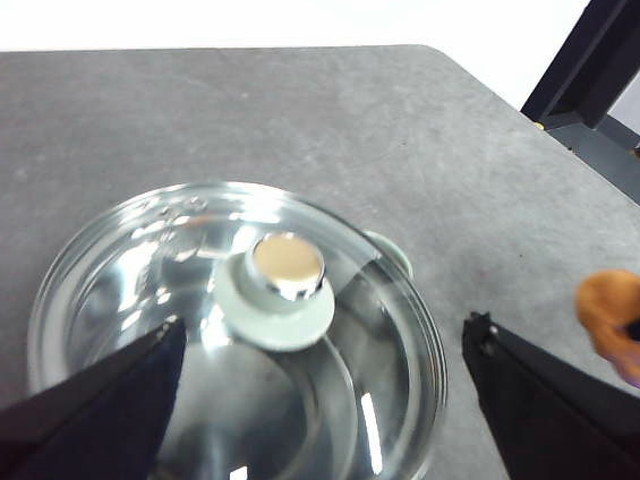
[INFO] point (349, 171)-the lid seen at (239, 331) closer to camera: The lid seen at (239, 331)
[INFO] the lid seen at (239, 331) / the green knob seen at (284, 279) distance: 37 millimetres
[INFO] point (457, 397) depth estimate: 491 millimetres
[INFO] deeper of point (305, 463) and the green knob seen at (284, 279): Point (305, 463)
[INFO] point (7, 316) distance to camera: 411 millimetres
